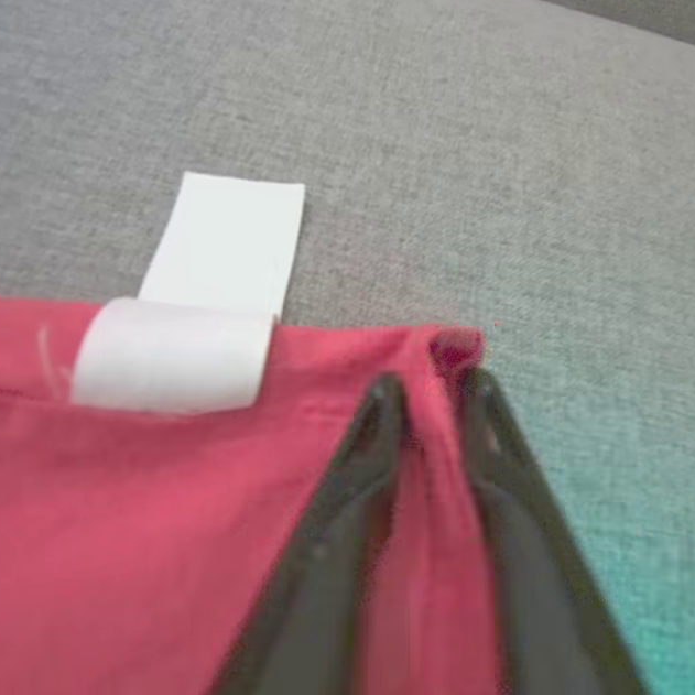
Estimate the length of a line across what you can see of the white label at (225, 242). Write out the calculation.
Actual size ≈ 2.6 cm
Edge pixels: (163, 234), (295, 253)
Apparent size = sqrt((295 - 163)^2 + (253 - 234)^2) = 133 px
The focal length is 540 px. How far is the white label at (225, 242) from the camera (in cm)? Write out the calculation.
Distance = focal length * actual size / apparent size = 540 * 2.6 / 133 = 10.6 cm
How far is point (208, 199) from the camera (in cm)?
11.2
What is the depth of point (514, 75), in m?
0.151
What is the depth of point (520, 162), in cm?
13.4
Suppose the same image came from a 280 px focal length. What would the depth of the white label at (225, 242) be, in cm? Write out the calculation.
Distance = focal length * actual size / apparent size = 280 * 2.6 / 133 = 5.5 cm
